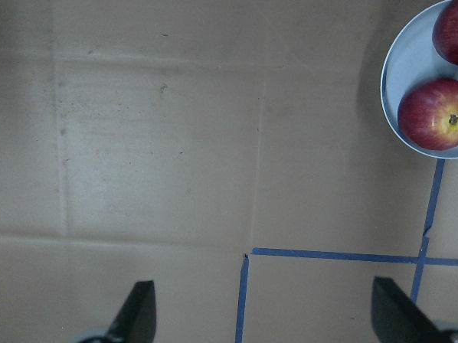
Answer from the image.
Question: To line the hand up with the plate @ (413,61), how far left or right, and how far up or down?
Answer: right 19.7cm and up 14.9cm

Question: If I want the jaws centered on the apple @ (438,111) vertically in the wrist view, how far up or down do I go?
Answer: up 8.8cm

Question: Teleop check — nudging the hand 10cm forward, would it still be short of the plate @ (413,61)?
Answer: yes

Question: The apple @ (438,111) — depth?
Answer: 36.4cm

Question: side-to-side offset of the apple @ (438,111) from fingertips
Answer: right 19.7cm

